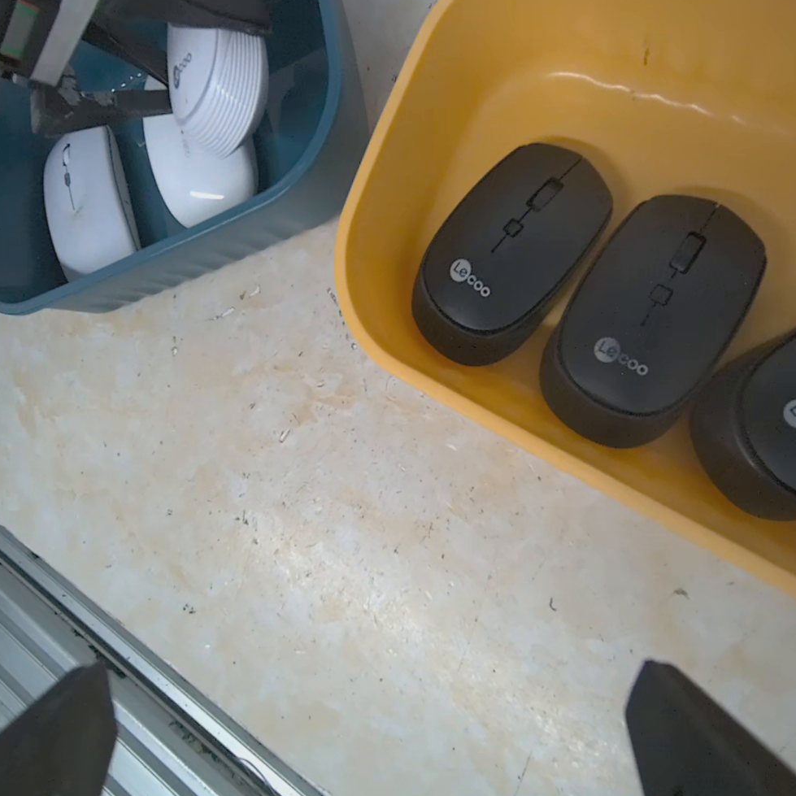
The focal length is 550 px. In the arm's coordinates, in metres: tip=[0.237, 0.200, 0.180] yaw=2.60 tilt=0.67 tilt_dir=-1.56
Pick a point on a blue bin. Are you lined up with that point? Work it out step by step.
Blue bin: pixel (193, 252)
Going straight down, the gripper lands at: (518, 511)
Gap right in the picture: about -0.147 m
Gap up in the picture: about 0.113 m
Picture right, in the arm's axes = (cos(yaw), sin(yaw)) = (cos(2.60), sin(2.60)) = (-0.857, 0.516)
Picture up, in the arm's axes = (-sin(yaw), cos(yaw)) = (-0.516, -0.857)
Move = gap right * picture right + gap up * picture up = -0.147 * (-0.857, 0.516) + 0.113 * (-0.516, -0.857) = (0.068, -0.173) m
New position = tip + move = (0.237, 0.200) + (0.068, -0.173) = (0.305, 0.027) m
Length of the move = sqrt(0.068^2 + (-0.173)^2) = 0.186 m
Lined up (within 0.02 m)? 0.186 >= 0.02, so no
